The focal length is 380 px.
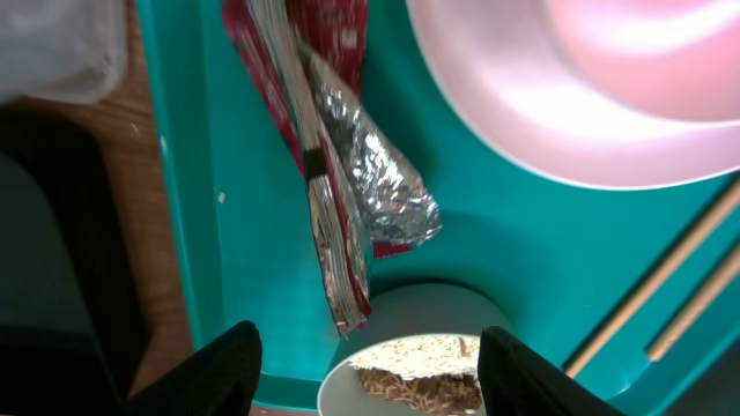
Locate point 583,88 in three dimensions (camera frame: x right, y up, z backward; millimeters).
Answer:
(81, 46, -143)

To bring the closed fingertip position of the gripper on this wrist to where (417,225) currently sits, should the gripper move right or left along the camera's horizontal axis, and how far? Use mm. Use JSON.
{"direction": "right", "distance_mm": 20}

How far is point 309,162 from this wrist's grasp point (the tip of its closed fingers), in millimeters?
60

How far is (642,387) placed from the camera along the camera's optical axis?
0.25 m

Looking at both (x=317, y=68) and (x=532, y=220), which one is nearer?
(x=317, y=68)

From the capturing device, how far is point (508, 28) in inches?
5.16

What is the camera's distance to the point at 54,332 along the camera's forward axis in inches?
9.68

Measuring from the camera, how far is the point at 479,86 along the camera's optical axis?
0.14m

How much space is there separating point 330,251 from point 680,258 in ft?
0.60

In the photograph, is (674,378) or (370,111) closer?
(370,111)

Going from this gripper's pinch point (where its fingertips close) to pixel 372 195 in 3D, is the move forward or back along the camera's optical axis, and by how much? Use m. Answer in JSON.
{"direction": "forward", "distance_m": 0.042}

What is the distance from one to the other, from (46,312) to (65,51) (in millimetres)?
177

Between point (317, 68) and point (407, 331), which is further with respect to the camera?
point (407, 331)

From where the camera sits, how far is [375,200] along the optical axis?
138 mm

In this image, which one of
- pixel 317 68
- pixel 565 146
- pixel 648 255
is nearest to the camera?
pixel 317 68

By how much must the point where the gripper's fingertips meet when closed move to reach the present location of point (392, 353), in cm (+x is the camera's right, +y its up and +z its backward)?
(1.3, -4.7, -11.6)

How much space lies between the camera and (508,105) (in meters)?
0.14

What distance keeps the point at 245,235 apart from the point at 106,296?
79mm

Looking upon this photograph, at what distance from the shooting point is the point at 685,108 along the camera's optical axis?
0.14 metres

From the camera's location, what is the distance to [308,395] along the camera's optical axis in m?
0.26

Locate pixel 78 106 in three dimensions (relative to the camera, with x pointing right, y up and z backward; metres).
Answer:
(-0.131, 0.046, -0.166)

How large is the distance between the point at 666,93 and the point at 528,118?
0.161 feet

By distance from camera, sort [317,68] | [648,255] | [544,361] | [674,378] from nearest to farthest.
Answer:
1. [544,361]
2. [317,68]
3. [648,255]
4. [674,378]

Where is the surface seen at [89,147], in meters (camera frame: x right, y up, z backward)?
(-0.130, 0.029, -0.172)

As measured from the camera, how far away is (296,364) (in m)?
0.25

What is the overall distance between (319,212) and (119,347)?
171mm
